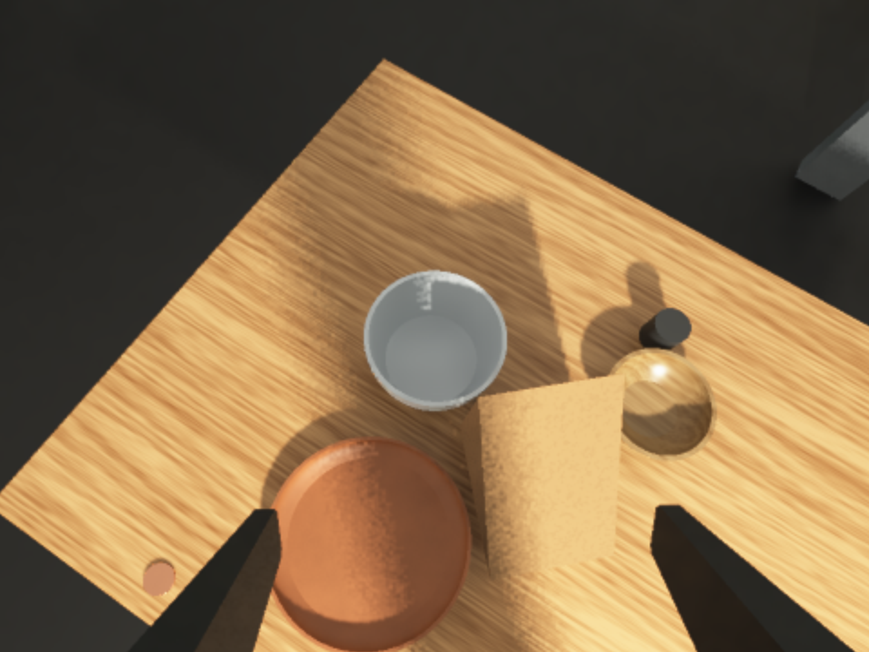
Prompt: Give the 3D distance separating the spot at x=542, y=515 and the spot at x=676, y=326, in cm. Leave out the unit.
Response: 18

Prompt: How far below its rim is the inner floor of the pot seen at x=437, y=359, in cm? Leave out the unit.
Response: 5

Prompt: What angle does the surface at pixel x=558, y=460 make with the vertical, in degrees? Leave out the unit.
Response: 49

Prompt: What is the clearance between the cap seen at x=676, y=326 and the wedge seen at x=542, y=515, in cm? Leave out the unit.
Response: 8

